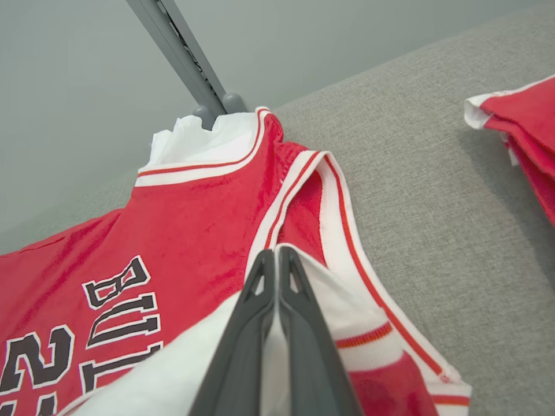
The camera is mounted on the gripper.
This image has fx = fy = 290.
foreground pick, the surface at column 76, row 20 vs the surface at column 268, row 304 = the surface at column 268, row 304
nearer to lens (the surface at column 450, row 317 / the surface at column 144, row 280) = the surface at column 450, row 317
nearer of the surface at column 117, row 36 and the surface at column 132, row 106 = the surface at column 117, row 36
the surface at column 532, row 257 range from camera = 13.0 centimetres
